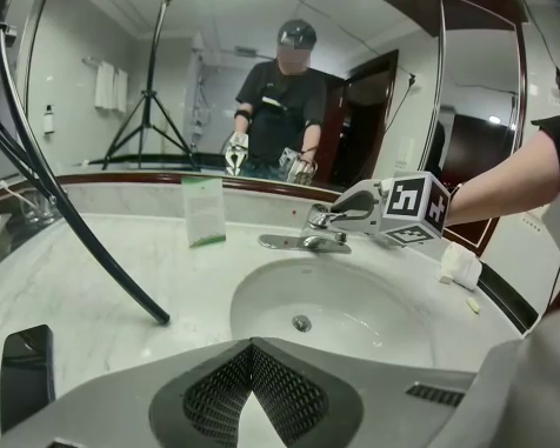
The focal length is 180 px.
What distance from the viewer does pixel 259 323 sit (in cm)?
38.0

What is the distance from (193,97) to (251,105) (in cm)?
117.9

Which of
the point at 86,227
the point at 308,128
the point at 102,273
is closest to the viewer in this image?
the point at 86,227

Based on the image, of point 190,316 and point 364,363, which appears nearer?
point 364,363

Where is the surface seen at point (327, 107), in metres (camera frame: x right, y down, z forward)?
(0.490, -1.143, 1.629)

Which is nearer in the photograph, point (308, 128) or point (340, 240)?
point (340, 240)

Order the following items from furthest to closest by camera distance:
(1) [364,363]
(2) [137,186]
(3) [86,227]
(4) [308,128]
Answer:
1. (4) [308,128]
2. (2) [137,186]
3. (3) [86,227]
4. (1) [364,363]

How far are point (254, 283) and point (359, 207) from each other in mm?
258

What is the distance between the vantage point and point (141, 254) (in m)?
0.28

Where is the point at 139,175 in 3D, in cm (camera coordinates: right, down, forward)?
(-36.2, -14.1, 37.9)

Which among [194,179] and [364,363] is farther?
[194,179]

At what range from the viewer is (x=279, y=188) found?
0.49m

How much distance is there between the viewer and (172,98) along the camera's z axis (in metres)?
1.32

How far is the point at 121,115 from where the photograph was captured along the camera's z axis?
1088 mm

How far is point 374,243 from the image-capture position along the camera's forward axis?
0.62m

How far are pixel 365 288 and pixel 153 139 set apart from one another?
199.8cm

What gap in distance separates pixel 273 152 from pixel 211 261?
0.94 metres

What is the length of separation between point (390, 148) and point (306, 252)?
105.6 cm

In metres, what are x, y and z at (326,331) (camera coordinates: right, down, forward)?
(0.133, 0.280, 0.423)

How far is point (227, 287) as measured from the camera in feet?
0.89

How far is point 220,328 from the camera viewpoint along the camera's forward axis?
0.20 meters

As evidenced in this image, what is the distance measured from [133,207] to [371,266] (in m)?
0.69

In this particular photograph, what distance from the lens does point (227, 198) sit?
18.42 inches
